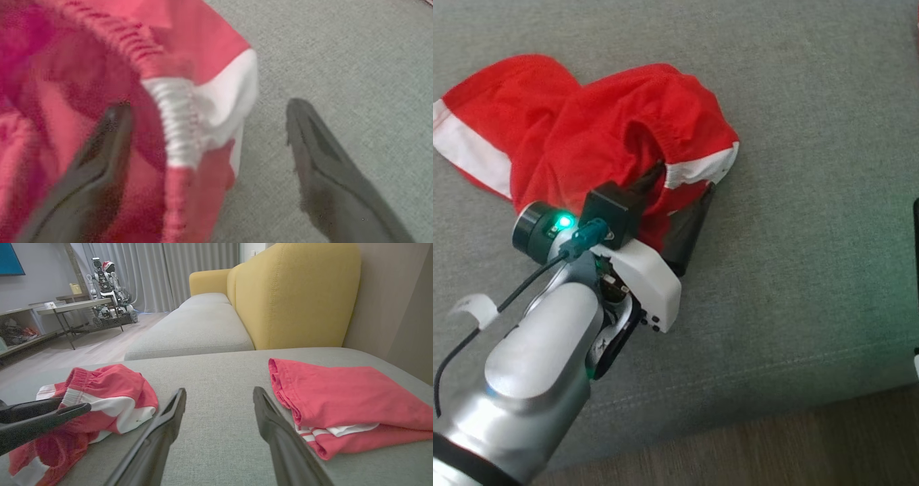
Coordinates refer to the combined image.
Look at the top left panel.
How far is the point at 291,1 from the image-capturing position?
0.876ft

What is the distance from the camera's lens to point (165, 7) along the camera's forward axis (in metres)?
0.12

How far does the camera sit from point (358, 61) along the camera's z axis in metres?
0.24

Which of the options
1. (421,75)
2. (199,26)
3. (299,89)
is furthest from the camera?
(421,75)

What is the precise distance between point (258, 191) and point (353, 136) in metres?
0.06

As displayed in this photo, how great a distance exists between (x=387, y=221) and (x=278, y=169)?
11.4 centimetres

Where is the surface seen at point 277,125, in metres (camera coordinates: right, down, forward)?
(0.030, 0.002, 0.199)

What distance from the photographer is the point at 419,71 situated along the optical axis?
25.0 centimetres

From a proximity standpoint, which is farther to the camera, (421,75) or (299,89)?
(421,75)

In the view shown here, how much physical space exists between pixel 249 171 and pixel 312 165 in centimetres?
9.6

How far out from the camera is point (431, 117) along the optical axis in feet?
0.75

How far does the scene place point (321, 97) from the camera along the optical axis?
0.709 ft

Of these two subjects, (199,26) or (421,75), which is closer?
(199,26)

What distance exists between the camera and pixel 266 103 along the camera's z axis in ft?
0.67

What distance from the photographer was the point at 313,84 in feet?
0.72

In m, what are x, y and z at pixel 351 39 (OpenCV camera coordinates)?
(0.089, -0.054, 0.254)

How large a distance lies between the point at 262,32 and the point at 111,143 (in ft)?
0.57
